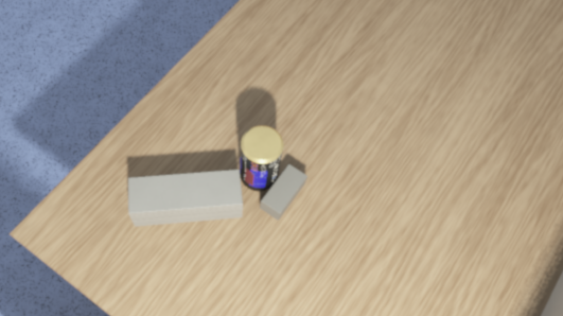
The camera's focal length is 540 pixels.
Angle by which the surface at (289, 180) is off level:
0 deg
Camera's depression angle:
64 deg
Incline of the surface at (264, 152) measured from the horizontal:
0 deg
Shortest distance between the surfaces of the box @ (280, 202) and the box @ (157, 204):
32 millimeters
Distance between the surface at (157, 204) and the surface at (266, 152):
189 millimeters
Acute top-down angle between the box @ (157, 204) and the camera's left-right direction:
7 deg
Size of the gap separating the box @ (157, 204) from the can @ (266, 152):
6 millimeters
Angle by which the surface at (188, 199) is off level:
0 deg
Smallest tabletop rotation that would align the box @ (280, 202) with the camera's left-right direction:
56 deg
